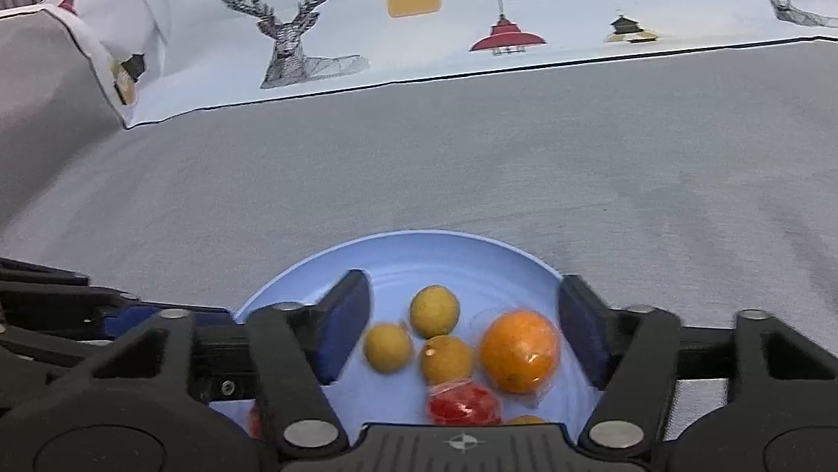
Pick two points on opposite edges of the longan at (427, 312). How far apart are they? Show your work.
Physical size: about 2.7 cm
Edge pixels: (409, 317), (459, 305)
Size in the image = sqrt((459 - 409)^2 + (317 - 305)^2) = 51 px
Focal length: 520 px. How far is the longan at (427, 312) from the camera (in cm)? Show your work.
Distance = focal length * physical size / size in the image = 520 * 2.7 / 51 = 27.5 cm
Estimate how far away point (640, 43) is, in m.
0.52
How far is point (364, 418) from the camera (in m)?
0.23
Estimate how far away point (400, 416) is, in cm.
22.4
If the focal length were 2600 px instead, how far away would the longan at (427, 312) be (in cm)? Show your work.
Distance = focal length * physical size / size in the image = 2600 * 2.7 / 51 = 137.6 cm
